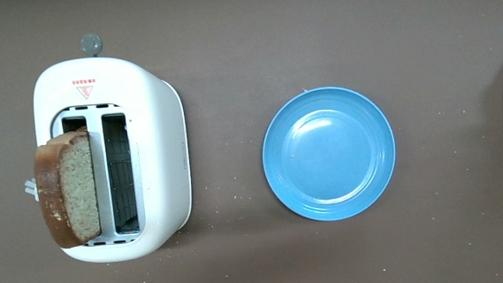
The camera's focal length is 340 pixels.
The blue plate at (329, 143) stays put; if you carried the toaster there, would you move it right or left across the image? Answer: Right.
Check this for me: is the blue plate at (329, 143) narrower than 13 cm? Answer: Nope.
When the blue plate at (329, 143) is the comparison point, does the toaster sit farther from the camera or closer to it? Answer: Closer.
To get the slice over to the blue plate at (329, 143), would it have to go right or left in the image? Answer: Right.
The slice is fixed in place. Closer to the camera or farther from it: which way does the blue plate at (329, 143) have to go to reach it? Answer: Closer.
As seen in the frame, should the toaster be carried up or down to reach the slice? Answer: Down.
